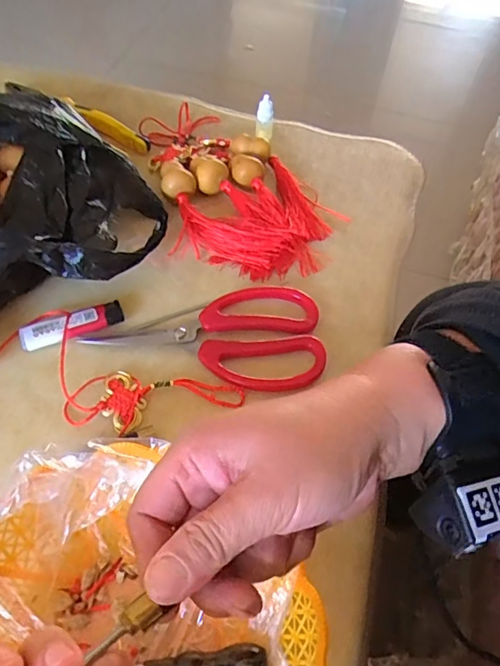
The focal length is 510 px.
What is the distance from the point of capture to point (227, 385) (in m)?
0.39

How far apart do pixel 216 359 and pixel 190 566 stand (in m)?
0.21

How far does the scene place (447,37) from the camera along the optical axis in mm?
1817

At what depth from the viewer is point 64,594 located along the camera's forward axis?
11.77 inches

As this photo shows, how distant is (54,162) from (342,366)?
310 millimetres

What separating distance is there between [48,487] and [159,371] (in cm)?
13.9

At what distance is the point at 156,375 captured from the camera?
1.317 ft

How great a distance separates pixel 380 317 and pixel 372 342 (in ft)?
0.10

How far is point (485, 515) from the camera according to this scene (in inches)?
8.86

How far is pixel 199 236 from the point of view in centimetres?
47.5

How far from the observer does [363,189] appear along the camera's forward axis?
544 mm

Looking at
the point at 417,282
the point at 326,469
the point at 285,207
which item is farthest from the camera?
the point at 417,282

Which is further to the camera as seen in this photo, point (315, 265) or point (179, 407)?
point (315, 265)

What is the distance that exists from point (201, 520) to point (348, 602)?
16.2 cm

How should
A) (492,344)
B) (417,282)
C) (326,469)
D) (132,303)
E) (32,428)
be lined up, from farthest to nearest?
(417,282) > (132,303) > (32,428) > (492,344) > (326,469)

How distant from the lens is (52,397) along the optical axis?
382 mm

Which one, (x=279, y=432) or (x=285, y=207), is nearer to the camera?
(x=279, y=432)

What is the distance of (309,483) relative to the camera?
20.6 cm

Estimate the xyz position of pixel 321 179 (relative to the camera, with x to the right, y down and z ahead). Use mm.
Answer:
(77, -165, 544)

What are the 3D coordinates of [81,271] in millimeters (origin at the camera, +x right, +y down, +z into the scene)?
(-135, -49, 408)

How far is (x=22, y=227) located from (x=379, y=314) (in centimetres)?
31.5

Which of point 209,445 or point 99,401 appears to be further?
point 99,401

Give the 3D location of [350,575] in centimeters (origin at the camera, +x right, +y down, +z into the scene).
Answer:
(6.3, 15.3, 31.9)
